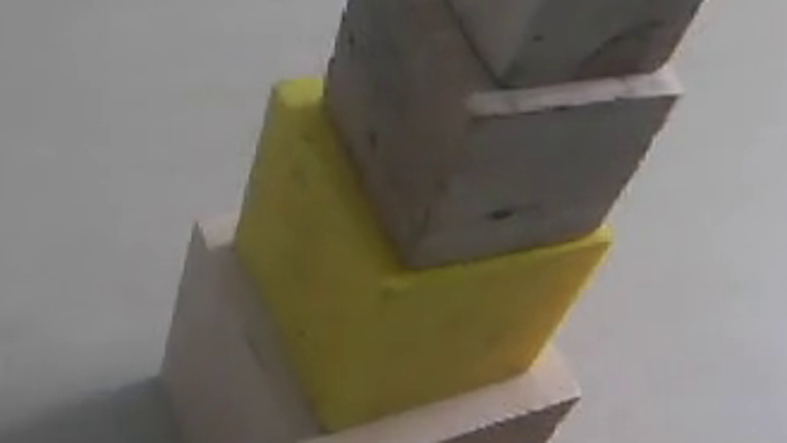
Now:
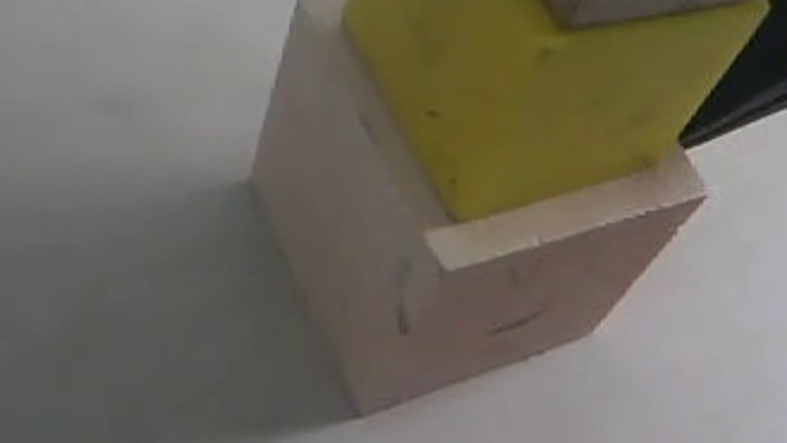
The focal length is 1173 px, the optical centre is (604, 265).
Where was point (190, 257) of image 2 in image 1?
out of view
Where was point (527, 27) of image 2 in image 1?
[375, 272]
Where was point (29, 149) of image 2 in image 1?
out of view
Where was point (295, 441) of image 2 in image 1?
out of view
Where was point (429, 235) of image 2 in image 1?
out of view
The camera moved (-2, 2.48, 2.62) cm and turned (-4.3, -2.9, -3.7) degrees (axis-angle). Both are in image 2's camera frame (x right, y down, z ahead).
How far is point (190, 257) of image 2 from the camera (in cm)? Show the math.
Match in image 1: out of view, so can't triangulate
Estimated depth ~ 32.6 cm
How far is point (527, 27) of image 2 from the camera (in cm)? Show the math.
Match in image 1: (375, 272)
Lens distortion: small
With the camera's turn undone = (375, 272) rotated by (4.3, 2.9, 3.7) degrees = (438, 171)
Shift in y = 171 - 27 = 144 px
Pixels from centre = 171 - 265 = -94 px
Depth = (focal length * move down - pixels from centre * move ahead) / shift = (1173 * 2.48 - (-94) * 2.62) / 144 = (2909.04 - (-246.28)) / 144 = 3155.32 / 144 = 21.9 cm
